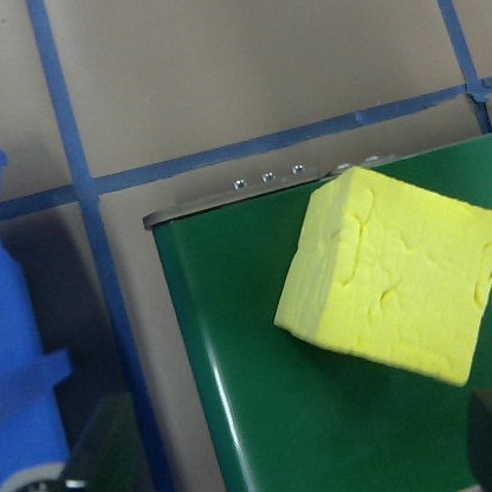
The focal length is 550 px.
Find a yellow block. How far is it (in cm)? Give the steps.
Position in the image: (390, 276)
Edges: (299, 244), (486, 300)
Size in pixels = sqrt((486 - 299)^2 + (300 - 244)^2) = 195 px
Real size ≈ 7.6 cm
Depth = focal length * real size / size in pixels = 550 * 7.6 / 195 = 21.4 cm
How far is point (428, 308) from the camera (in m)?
0.199
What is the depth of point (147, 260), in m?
0.301
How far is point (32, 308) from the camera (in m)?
0.291
